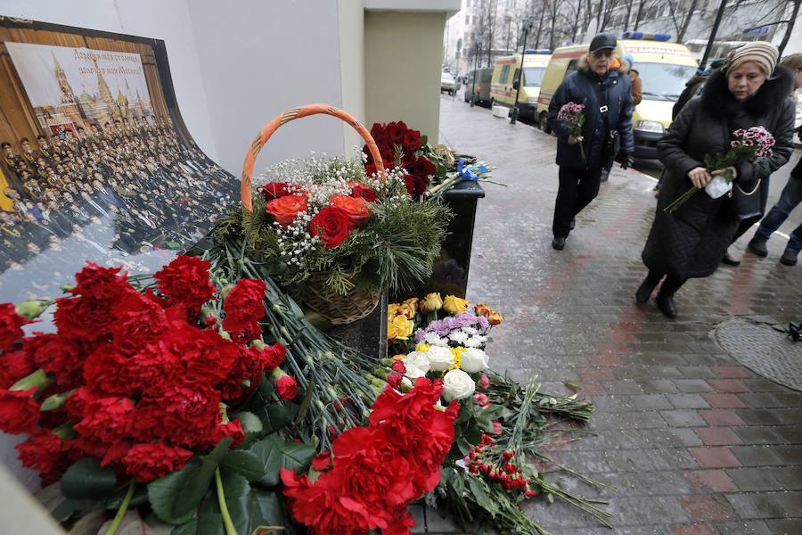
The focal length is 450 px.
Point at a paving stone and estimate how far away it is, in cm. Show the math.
Location: (755, 479)
Opposite edges: (727, 474), (781, 484)
Span in pixels = √((781 - 727)² + (484 - 474)²) = 55 px
Physical span ≈ 18.7 cm
Depth = focal length · physical span / span in pixels = 450 · 18.7 / 55 = 153.0 cm
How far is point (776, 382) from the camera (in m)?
1.962
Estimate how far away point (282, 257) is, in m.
1.044
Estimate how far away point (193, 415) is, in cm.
62.0
